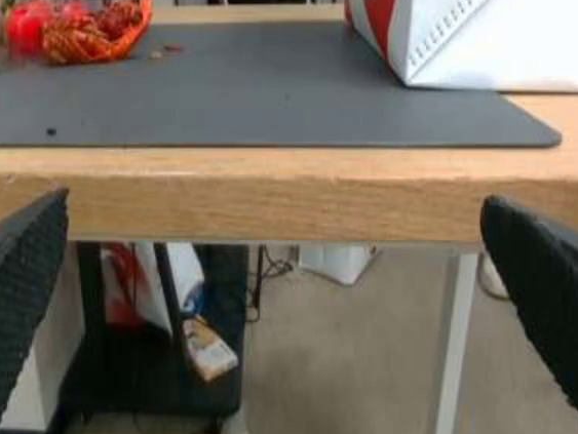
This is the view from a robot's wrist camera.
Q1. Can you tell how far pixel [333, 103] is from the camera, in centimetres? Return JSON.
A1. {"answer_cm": 29}

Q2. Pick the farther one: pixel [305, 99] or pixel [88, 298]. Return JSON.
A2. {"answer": "pixel [88, 298]"}

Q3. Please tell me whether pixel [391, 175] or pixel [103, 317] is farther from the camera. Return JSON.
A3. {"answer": "pixel [103, 317]"}

